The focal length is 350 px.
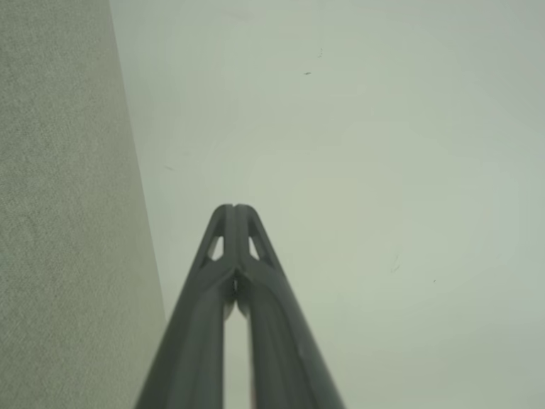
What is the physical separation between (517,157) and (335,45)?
0.347 metres

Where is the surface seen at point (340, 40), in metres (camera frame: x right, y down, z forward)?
(0.092, -0.224, 0.481)

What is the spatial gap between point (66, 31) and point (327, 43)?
0.349 meters

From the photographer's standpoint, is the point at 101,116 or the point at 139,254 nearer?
the point at 101,116

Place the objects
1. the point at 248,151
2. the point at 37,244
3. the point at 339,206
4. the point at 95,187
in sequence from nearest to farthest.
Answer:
the point at 37,244, the point at 95,187, the point at 248,151, the point at 339,206

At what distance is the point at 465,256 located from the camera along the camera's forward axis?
0.673m

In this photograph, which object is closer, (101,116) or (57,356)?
(57,356)

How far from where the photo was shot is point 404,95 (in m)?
0.524

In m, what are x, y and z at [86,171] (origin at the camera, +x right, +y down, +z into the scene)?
(-0.152, -0.027, 0.261)

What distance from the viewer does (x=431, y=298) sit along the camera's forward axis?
0.713 meters

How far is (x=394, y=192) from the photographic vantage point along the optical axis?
1.974ft

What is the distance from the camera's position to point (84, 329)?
25.9cm

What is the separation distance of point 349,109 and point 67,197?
16.33 inches

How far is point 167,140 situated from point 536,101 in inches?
21.79

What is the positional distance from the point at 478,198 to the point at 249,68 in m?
0.438

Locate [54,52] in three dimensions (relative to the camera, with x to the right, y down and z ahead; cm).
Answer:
(-15.0, -10.6, 21.5)

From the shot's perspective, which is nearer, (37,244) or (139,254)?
(37,244)

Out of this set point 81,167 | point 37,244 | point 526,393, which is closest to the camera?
point 37,244

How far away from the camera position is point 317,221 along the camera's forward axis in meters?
0.618

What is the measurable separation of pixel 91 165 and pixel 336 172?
394mm

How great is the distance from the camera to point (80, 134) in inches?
9.92

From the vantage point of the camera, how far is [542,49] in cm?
51.3

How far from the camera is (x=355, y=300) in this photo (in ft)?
2.319
